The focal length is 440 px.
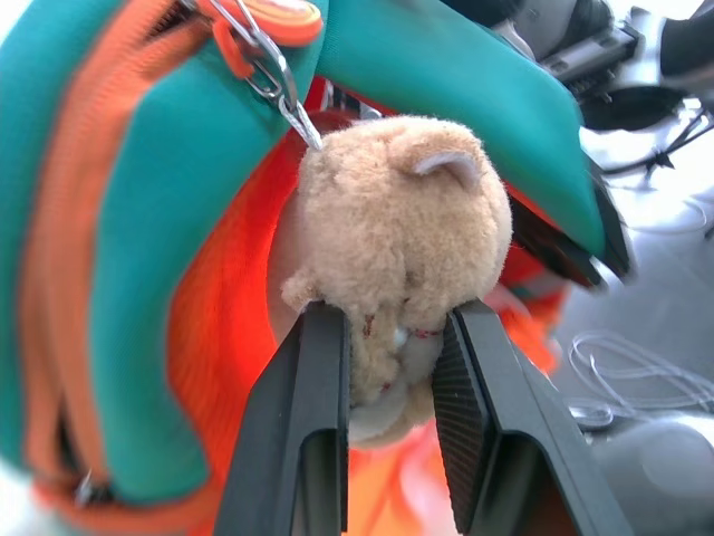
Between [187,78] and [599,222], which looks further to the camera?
[599,222]

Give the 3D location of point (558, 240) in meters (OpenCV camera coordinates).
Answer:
(0.066, -0.010, 0.145)

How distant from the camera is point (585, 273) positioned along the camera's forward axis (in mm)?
146

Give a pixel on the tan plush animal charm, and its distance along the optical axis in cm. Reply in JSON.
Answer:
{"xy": [403, 241], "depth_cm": 7.9}

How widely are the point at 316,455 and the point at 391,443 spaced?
0.04m

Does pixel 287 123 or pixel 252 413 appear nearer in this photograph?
pixel 252 413

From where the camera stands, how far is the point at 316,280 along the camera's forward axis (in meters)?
0.08

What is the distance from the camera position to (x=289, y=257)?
9.2cm

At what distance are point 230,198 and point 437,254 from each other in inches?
1.70

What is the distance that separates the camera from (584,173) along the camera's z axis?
13.5 centimetres

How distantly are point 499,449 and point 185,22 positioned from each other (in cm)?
9.4

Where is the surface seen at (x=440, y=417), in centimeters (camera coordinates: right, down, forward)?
(1.6, 2.9, 8.5)

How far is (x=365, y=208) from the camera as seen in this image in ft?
0.25

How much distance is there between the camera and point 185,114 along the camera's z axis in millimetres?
81

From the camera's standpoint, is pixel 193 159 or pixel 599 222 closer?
pixel 193 159

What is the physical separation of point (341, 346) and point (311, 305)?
1.2 cm

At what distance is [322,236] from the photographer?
0.262 feet

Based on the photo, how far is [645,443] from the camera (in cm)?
31.4
